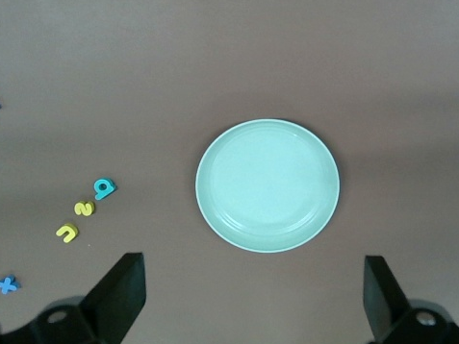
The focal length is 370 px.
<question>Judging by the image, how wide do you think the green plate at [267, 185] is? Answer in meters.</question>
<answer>0.199 meters.</answer>
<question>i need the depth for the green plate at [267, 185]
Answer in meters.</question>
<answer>0.534 meters.</answer>
